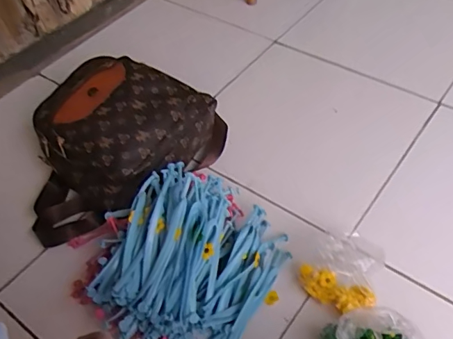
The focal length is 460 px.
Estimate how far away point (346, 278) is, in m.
0.646
